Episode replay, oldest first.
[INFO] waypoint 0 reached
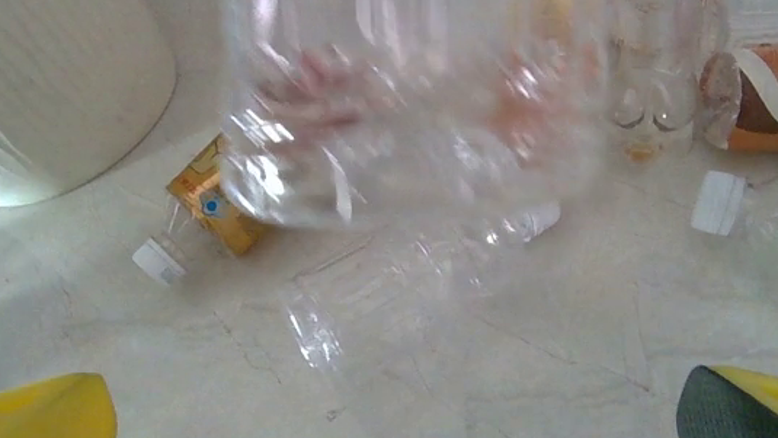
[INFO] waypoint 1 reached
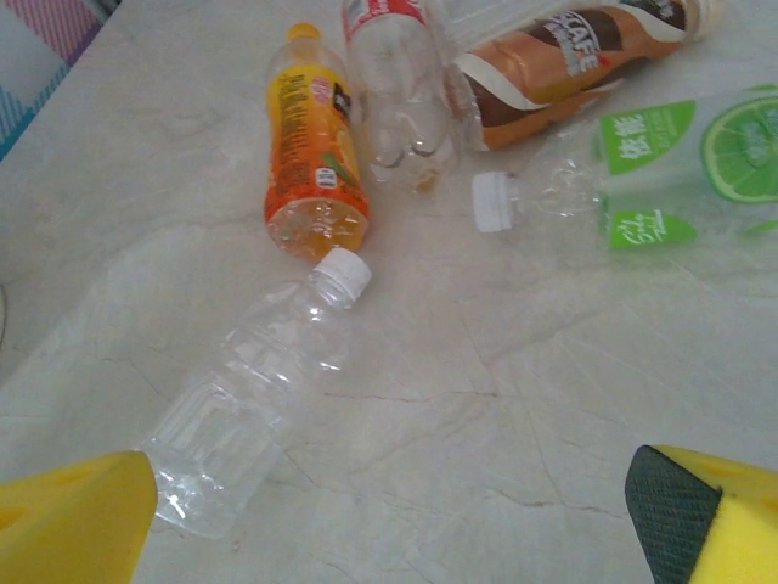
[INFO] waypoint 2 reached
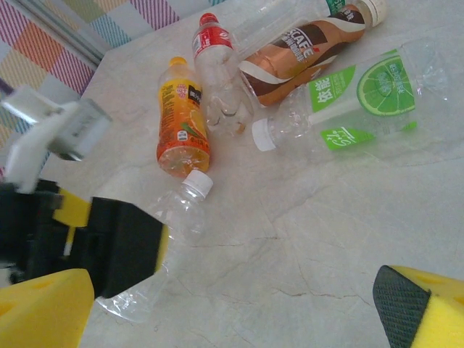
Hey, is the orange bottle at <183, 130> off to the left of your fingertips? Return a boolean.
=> true
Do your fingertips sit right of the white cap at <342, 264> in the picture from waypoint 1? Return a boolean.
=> true
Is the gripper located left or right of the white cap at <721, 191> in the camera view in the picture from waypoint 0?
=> left
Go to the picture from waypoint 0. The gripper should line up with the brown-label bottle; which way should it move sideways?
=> right
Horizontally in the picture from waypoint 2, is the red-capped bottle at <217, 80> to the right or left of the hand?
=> left
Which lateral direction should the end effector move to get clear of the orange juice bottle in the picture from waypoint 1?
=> right
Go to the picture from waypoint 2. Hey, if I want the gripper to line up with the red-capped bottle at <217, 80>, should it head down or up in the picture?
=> up
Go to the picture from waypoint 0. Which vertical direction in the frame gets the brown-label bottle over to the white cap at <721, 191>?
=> down
